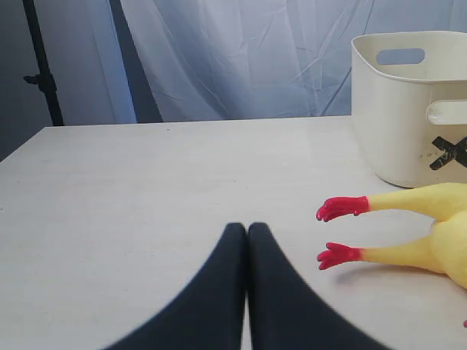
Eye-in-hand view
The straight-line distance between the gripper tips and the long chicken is 0.253 m.
